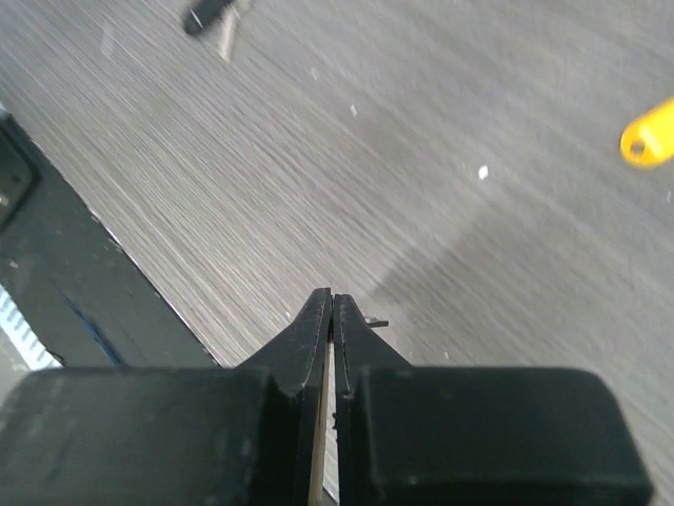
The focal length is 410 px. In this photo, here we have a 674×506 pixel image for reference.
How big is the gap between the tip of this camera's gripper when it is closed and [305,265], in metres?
0.094

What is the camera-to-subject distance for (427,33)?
0.221 meters

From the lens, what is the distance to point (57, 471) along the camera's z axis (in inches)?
1.16

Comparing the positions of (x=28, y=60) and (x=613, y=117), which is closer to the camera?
(x=613, y=117)

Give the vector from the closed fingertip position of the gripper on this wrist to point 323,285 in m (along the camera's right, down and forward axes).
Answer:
(-0.006, 0.001, 0.089)

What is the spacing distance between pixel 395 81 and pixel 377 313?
0.128 meters

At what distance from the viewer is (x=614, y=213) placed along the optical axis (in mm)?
191

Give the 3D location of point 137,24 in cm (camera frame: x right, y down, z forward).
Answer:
(-14.1, -15.9, 28.6)

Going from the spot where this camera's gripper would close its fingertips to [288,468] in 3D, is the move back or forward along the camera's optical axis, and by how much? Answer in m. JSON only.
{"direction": "back", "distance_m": 0.093}

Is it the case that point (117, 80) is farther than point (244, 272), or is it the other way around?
point (117, 80)

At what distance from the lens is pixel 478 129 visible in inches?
8.32

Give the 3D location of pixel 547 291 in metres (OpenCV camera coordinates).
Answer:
(0.102, 0.019, 0.200)

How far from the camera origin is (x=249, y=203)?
255 millimetres

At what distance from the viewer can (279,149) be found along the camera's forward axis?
0.248 metres

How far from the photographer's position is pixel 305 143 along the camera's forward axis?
0.243 meters

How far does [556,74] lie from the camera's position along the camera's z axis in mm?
200

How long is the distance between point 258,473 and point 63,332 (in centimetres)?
32.9

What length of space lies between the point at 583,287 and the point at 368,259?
0.351 ft

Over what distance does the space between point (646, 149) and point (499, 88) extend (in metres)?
0.072

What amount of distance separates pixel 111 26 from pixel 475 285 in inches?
12.04

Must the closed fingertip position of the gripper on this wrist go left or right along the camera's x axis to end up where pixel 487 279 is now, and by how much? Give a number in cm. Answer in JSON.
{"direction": "right", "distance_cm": 7.8}

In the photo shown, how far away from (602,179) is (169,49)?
274mm

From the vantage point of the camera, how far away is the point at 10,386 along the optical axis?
32.1 cm

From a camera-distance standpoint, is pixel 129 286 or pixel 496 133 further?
pixel 129 286

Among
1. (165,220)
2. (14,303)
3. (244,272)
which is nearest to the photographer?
(244,272)

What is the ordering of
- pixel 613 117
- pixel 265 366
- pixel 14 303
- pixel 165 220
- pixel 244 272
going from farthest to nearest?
1. pixel 14 303
2. pixel 165 220
3. pixel 244 272
4. pixel 613 117
5. pixel 265 366

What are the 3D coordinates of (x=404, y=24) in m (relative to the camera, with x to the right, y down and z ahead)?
(0.036, -0.125, 0.225)
